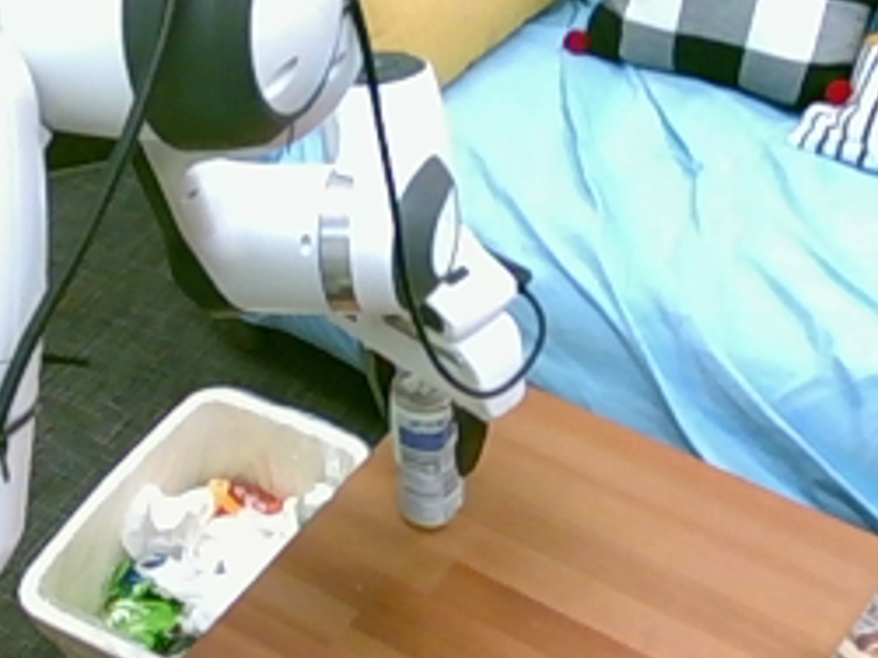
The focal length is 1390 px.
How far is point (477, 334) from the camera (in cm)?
97.3
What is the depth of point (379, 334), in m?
1.071
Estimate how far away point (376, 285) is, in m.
0.860
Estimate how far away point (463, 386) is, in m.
1.014
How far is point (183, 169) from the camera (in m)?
0.746
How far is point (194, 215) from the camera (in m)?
0.811
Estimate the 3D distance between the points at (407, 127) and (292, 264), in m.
0.115
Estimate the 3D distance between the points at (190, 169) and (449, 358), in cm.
31.2
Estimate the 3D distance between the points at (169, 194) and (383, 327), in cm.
30.1
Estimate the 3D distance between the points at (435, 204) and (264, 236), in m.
0.107
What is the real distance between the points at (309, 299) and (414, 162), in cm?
10.8
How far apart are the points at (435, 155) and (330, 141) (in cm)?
7.3
